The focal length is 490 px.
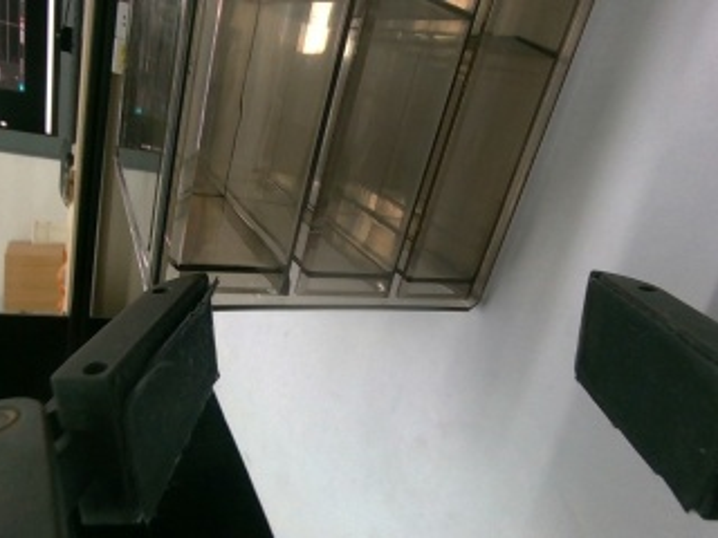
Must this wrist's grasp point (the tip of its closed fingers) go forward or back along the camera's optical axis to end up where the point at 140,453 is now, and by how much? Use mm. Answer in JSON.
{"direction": "back", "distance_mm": 47}

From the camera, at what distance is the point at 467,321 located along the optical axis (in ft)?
0.568

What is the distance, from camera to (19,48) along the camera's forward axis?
1292mm

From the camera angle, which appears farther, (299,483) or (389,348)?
(299,483)

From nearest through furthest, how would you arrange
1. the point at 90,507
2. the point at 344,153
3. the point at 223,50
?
the point at 90,507 → the point at 223,50 → the point at 344,153

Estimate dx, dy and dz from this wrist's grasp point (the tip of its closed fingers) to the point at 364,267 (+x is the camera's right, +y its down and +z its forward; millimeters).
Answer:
(-6, -8, 26)

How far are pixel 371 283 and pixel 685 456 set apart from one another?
0.086 m

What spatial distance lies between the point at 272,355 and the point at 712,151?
0.823ft

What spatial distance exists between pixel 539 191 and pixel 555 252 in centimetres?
2.0

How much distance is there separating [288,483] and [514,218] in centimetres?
21.0

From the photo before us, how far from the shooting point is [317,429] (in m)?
0.257

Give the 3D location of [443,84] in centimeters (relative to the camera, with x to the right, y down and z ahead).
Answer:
(2.2, -4.8, 12.8)

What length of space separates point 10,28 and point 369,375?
1572 millimetres

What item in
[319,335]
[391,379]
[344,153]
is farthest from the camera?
[319,335]

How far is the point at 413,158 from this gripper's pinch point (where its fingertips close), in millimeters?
43

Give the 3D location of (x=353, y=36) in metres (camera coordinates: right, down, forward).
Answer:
(-0.001, -0.053, 0.111)

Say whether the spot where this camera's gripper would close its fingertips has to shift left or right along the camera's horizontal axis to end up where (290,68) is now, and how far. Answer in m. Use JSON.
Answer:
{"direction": "left", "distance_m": 0.023}

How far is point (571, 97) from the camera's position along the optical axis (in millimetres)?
143

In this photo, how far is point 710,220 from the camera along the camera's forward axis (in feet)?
0.370

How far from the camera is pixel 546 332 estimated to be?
5.79 inches

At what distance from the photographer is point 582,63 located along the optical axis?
0.459 ft

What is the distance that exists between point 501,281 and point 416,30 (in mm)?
83

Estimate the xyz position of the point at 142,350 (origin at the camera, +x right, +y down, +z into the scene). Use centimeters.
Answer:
(-3.1, 1.2, 6.9)

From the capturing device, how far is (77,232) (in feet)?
3.505

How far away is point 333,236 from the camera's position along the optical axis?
131 mm

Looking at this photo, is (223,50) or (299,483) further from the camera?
(299,483)

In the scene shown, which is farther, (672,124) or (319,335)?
(319,335)
